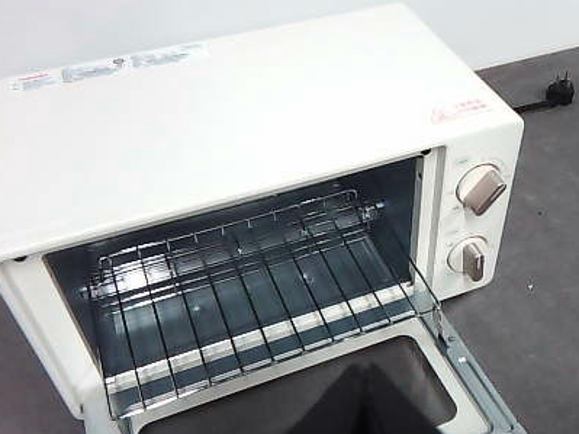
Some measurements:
**How much left-right adjustment before the fingers are lined up with the oven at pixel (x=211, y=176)?**
98 millimeters to the left.

**Robot self-check: advance 400 millimeters in gripper direction; still short of the oven? Write 1 for yes and 0 for no.**
0

